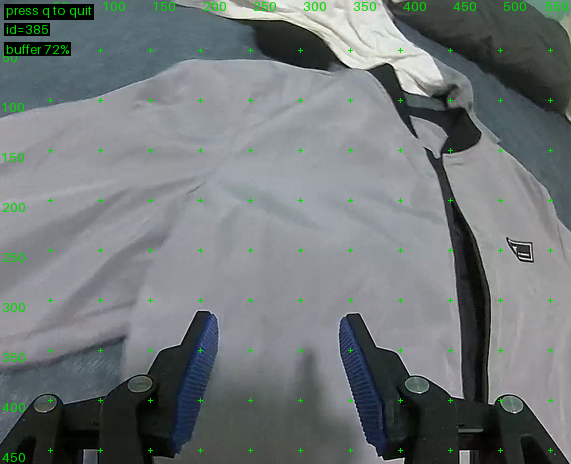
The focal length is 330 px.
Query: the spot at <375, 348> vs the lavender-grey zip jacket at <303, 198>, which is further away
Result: the lavender-grey zip jacket at <303, 198>
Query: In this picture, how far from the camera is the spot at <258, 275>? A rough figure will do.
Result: roughly 17 cm
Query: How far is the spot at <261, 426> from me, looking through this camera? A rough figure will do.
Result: roughly 14 cm
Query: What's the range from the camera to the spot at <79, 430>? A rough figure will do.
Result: roughly 6 cm
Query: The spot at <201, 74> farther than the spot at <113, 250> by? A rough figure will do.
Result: roughly 9 cm
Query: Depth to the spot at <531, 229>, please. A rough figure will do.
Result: roughly 33 cm
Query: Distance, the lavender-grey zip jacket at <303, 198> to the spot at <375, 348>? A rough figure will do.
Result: roughly 13 cm
